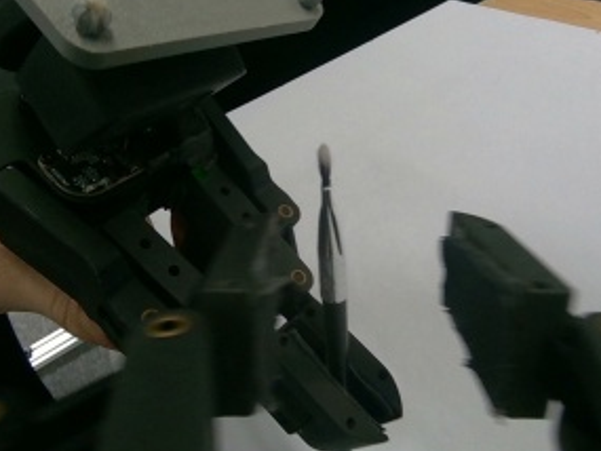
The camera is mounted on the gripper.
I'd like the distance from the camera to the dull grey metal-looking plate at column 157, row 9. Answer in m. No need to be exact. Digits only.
0.09

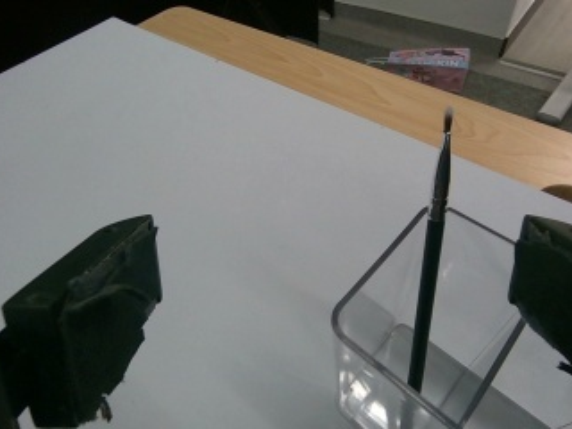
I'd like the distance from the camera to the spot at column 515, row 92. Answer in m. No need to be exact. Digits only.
1.30

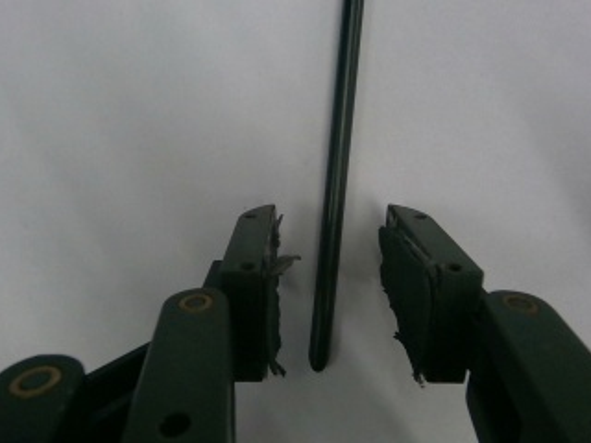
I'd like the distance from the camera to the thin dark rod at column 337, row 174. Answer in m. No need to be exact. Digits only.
0.11

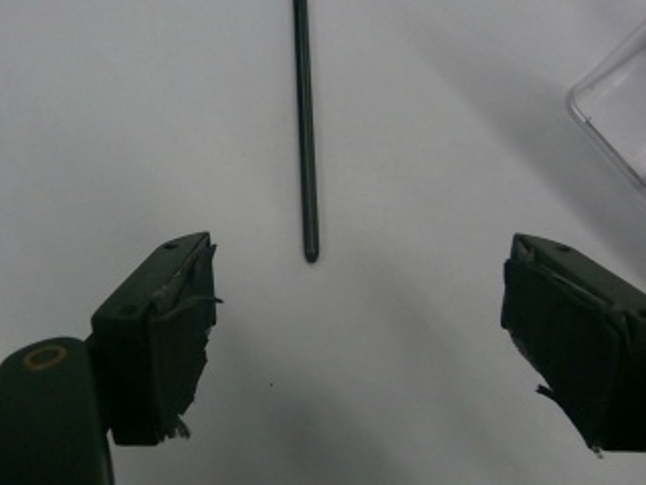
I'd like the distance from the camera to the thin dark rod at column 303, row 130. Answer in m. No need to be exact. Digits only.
0.17

